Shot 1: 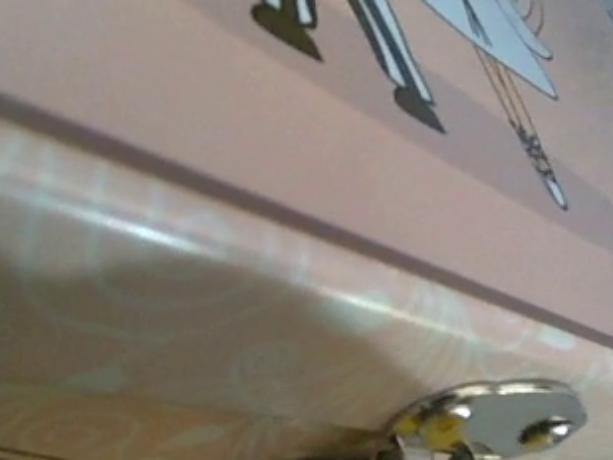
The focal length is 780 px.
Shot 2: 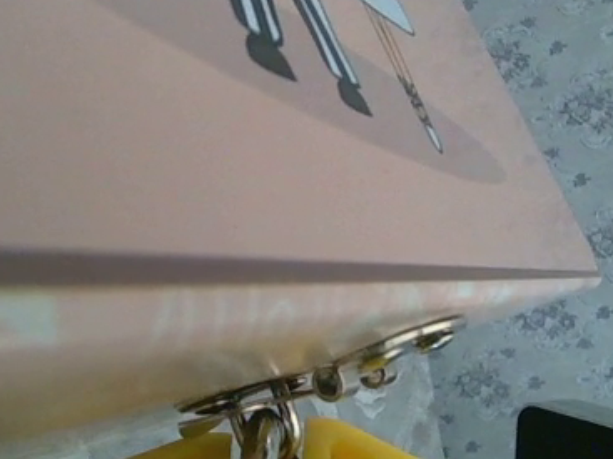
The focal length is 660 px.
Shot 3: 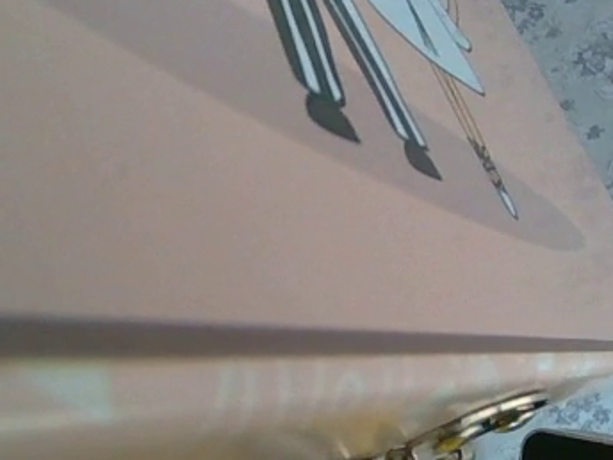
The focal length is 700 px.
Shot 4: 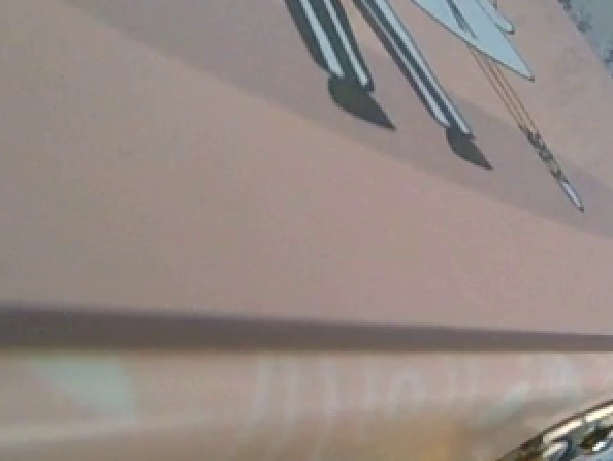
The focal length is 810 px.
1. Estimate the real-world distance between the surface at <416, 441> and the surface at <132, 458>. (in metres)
0.03 meters.
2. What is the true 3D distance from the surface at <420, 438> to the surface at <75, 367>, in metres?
0.03 meters.
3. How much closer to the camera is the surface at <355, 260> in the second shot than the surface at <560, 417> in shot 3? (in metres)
0.52 meters.
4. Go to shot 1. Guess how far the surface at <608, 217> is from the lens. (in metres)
0.09 meters.
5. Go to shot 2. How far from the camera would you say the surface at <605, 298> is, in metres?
0.58 meters.
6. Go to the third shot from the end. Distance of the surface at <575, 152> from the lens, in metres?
0.58 meters.
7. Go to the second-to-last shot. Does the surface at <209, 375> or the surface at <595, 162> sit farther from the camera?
The surface at <595, 162>.
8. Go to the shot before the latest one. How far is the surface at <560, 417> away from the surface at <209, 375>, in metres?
0.61 meters.
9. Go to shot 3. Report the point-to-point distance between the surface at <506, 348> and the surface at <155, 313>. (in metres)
0.05 meters.
